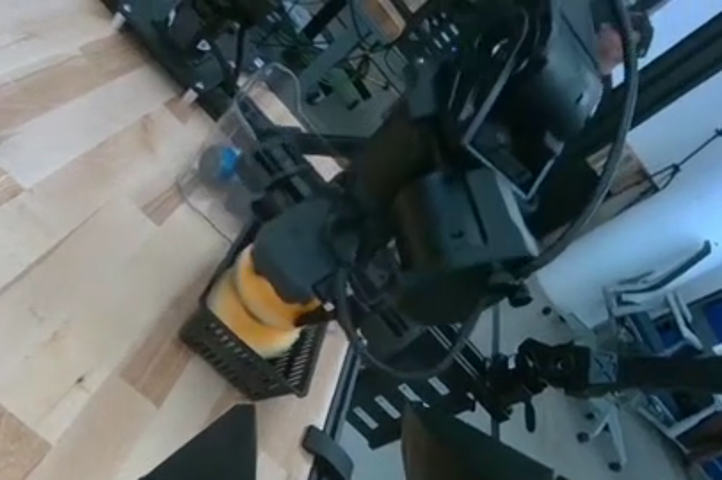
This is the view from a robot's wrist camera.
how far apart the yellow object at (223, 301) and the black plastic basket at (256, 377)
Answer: 6.8 cm
